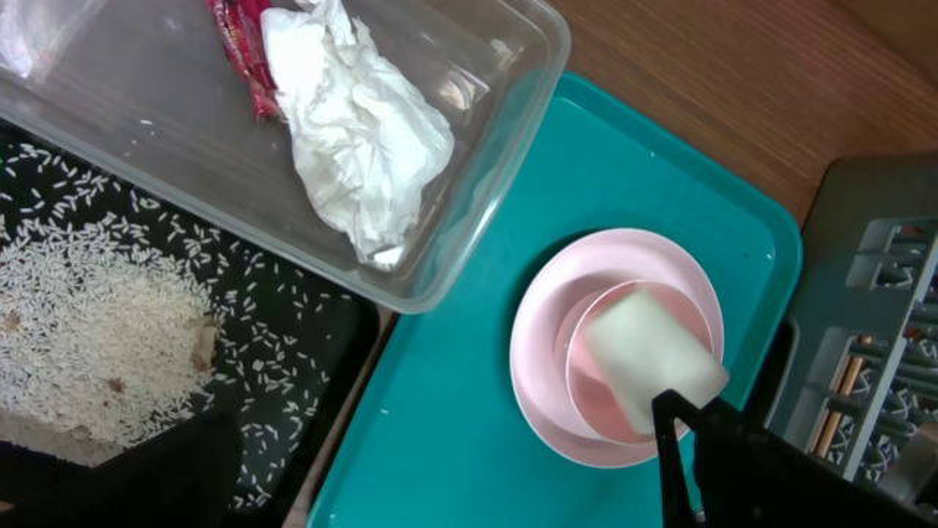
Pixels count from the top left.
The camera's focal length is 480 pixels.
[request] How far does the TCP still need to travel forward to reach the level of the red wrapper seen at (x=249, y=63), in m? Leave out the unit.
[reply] 0.229
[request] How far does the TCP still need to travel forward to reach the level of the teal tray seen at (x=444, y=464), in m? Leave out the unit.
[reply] 0.186
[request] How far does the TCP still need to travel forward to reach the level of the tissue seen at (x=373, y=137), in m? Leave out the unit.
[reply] 0.235
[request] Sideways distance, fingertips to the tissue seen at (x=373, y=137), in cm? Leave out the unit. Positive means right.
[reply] -6.2
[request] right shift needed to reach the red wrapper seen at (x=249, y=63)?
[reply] no
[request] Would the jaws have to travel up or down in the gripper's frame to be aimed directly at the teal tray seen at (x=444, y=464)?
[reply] down
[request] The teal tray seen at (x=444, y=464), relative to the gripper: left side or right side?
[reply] left
